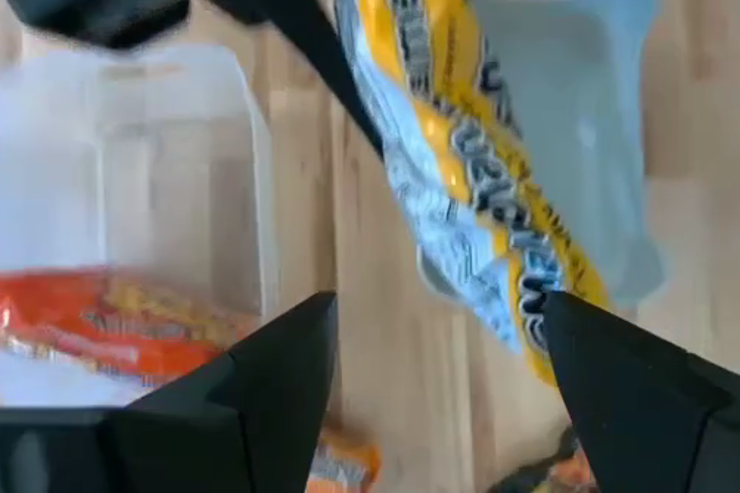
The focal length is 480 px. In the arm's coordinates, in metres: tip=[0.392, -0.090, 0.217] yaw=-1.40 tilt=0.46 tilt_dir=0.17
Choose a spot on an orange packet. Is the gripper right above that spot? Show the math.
Orange packet: at (92, 321)
Where the gripper would land: (421, 296)
Error right in the picture ≈ -0.159 m
Error up in the picture ≈ -0.009 m
Picture right, in the arm's axes = (cos(yaw), sin(yaw)) = (cos(-1.40), sin(-1.40)) = (0.170, -0.985)
Picture up, in the arm's axes = (-sin(yaw), cos(yaw)) = (0.985, 0.170)
Move = error right × picture right + error up × picture up = -0.159 × (0.170, -0.985) + (-0.009) × (0.985, 0.170) = (-0.036, 0.155) m
Goal = tip + move = (0.392, -0.090) + (-0.036, 0.155) = (0.356, 0.065) m
Distance to move = √((-0.036)² + 0.155²) = 0.159 m
Lined up (within 0.02 m)? 0.159 ≥ 0.02, so no
